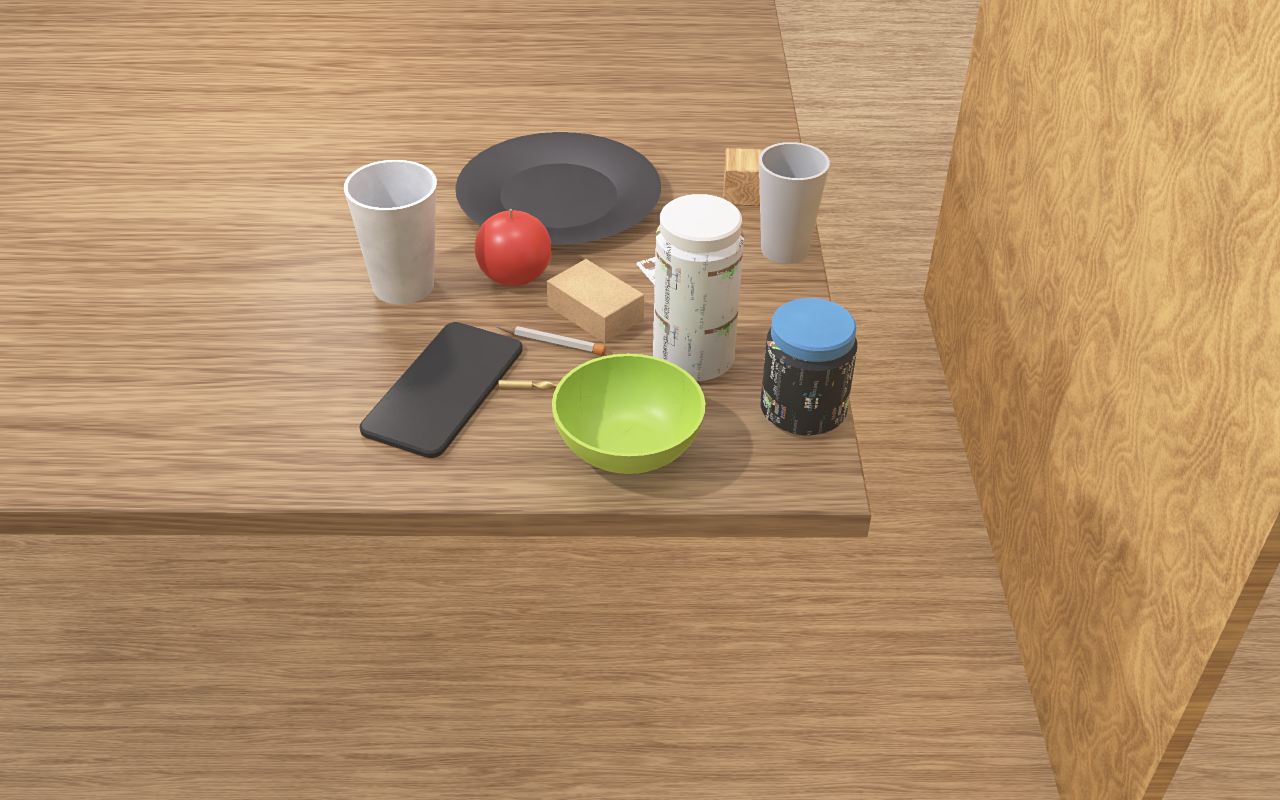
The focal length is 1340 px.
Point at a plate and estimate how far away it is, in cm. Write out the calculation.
Pixel: (561, 184)
Edge pixels: (455, 188), (660, 188)
Size in the image = 660 - 455 = 205 px
True size: about 20.9 cm
Distance from the camera = focal length * true size / size in the image = 1340 * 20.9 / 205 = 136.6 cm
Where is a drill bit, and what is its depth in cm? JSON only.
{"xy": [525, 384], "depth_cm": 115.7}
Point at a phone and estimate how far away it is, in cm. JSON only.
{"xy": [441, 390], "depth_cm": 114.6}
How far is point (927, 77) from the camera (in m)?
2.845
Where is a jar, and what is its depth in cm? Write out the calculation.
Pixel: (808, 366)
Edge pixels: (800, 434), (817, 298)
Size in the image = sqrt((817 - 800)^2 + (434 - 298)^2) = 137 px
True size: about 11.2 cm
Distance from the camera = focal length * true size / size in the image = 1340 * 11.2 / 137 = 109.5 cm
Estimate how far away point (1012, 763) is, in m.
1.594
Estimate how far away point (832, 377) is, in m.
1.076
